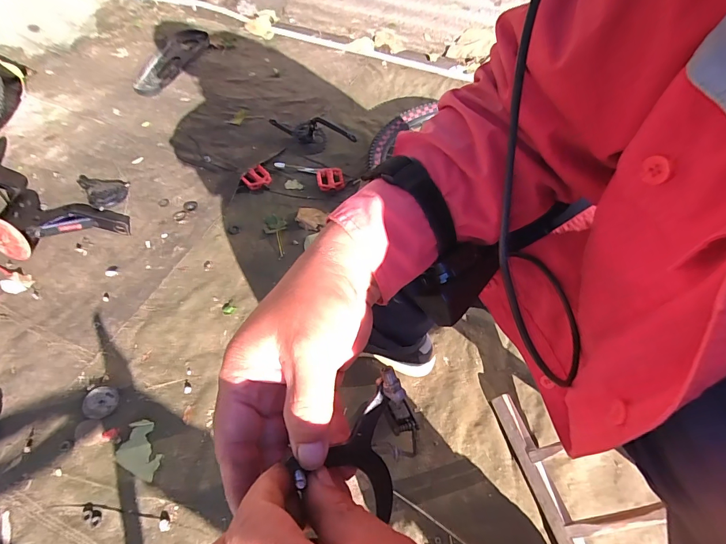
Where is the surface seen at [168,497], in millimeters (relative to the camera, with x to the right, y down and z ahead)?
(-319, 370, 602)

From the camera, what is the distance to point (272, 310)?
0.206m

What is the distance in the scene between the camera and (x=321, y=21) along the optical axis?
4.915 feet

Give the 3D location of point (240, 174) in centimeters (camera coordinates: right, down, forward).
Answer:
(-34.5, -27.4, 103.7)

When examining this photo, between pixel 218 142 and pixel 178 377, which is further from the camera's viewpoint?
pixel 218 142

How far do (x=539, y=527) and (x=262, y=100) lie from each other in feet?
4.570

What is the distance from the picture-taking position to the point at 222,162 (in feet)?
3.633

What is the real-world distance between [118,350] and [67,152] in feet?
2.333

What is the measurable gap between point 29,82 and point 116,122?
385 millimetres

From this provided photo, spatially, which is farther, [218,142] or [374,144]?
[218,142]

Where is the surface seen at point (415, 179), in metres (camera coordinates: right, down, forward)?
(0.035, -0.063, 0.249)

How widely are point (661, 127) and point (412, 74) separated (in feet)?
4.392

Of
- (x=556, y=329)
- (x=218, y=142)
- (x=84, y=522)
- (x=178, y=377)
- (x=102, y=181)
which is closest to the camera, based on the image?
(x=556, y=329)

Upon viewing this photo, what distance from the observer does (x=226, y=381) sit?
0.202 meters

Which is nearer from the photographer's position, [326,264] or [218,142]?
[326,264]

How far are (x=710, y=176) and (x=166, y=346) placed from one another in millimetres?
839

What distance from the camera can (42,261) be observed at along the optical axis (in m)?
0.853

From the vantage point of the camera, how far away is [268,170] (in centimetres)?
106.6

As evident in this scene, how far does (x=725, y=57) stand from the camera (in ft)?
0.470

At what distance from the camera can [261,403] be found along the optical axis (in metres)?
0.210

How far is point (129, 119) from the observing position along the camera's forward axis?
3.903 ft

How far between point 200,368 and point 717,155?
0.786 m

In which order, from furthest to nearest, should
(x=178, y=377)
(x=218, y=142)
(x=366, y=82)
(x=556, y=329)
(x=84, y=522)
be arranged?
(x=366, y=82)
(x=218, y=142)
(x=178, y=377)
(x=84, y=522)
(x=556, y=329)
